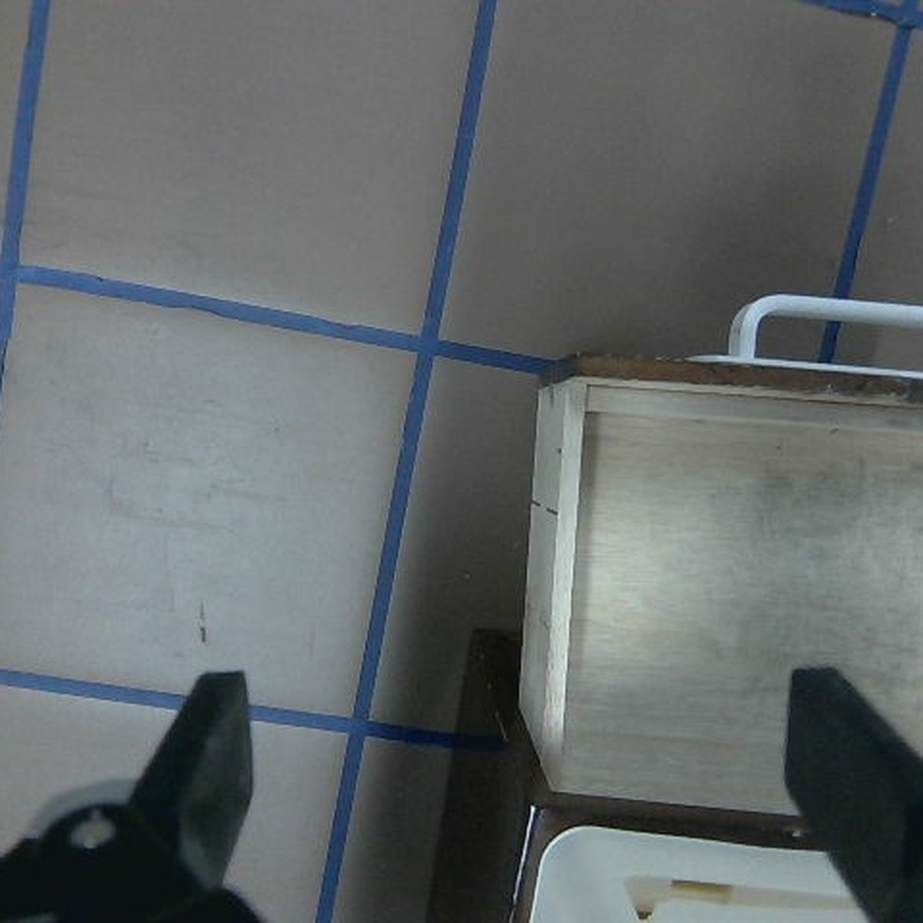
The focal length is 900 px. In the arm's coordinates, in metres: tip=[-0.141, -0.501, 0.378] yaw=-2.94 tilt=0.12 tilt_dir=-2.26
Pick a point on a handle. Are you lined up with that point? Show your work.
Handle: at (777, 306)
Going straight down, the gripper lands at: (426, 444)
Offset right in the picture ≈ 0.145 m
Offset up in the picture ≈ 0.072 m
Picture right, in the arm's axes = (cos(yaw), sin(yaw)) = (cos(-2.94), sin(-2.94)) = (-0.980, -0.200)
Picture up, in the arm's axes = (-sin(yaw), cos(yaw)) = (0.200, -0.980)
Move = offset right × picture right + offset up × picture up = 0.145 × (-0.980, -0.200) + 0.072 × (0.200, -0.980) = (-0.128, -0.100) m
New position = tip + move = (-0.141, -0.501) + (-0.128, -0.100) = (-0.269, -0.601) m
Length of the move = √((-0.128)² + (-0.100)²) = 0.162 m
Lined up (within 0.02 m)? 0.162 ≥ 0.02, so no
